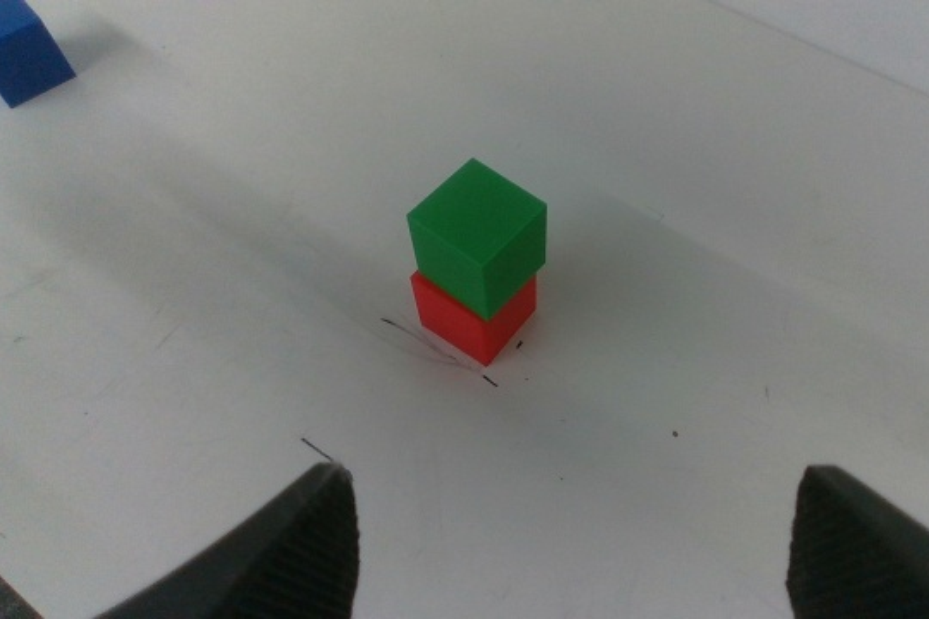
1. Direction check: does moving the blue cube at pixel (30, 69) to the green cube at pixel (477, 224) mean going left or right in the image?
Right.
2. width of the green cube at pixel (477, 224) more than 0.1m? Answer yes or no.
No.
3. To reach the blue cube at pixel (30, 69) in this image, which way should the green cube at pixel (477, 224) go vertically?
Up.
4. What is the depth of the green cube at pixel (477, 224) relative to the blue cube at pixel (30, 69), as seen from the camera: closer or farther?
Closer.
